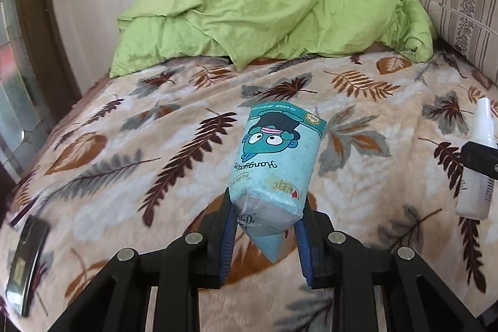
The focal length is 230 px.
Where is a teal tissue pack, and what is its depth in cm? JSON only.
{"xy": [280, 162], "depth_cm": 10.1}
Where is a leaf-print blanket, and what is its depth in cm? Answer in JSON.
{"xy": [155, 125], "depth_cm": 37.1}
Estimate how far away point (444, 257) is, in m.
0.149
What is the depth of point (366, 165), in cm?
27.0
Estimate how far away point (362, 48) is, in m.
0.610
